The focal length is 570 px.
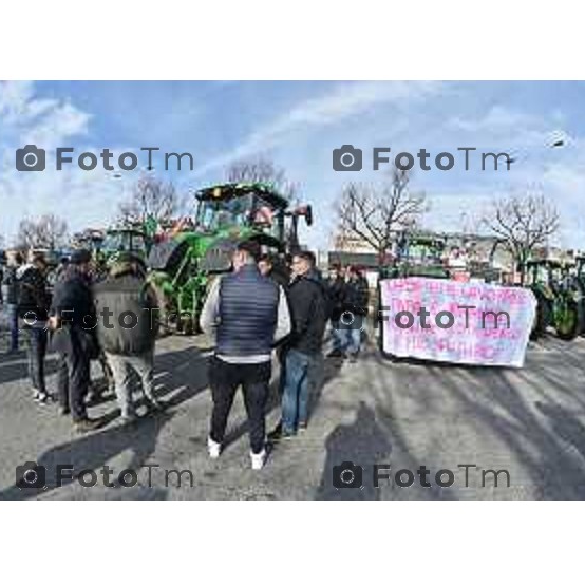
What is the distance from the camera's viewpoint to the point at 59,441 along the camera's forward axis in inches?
193

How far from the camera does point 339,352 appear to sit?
929 centimetres

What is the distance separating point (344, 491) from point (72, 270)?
3.22m

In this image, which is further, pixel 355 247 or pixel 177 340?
pixel 355 247

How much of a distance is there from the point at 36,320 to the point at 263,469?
10.1 ft

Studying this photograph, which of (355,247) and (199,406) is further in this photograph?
(355,247)

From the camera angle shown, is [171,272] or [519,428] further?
[171,272]

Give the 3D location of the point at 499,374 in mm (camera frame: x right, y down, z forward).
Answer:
(3049, 1202, 8461)

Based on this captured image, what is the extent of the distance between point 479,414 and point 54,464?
168 inches

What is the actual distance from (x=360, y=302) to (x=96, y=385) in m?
4.39

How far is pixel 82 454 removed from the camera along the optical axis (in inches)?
182

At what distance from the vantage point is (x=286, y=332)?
452 centimetres

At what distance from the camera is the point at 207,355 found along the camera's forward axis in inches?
339

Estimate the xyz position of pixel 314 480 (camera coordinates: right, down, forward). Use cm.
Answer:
(16, 140, 425)

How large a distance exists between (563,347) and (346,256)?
19.4 metres

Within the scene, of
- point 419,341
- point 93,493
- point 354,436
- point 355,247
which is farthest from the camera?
point 355,247

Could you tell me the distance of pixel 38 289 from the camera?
19.8ft

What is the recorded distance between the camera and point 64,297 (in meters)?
5.29

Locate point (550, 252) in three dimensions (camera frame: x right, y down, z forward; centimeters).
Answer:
(1499, -230, 3344)

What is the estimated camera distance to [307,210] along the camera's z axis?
11311 millimetres

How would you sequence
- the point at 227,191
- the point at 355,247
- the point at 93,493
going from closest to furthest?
the point at 93,493 < the point at 227,191 < the point at 355,247

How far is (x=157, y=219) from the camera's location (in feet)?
46.0

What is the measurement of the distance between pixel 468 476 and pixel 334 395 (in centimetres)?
242
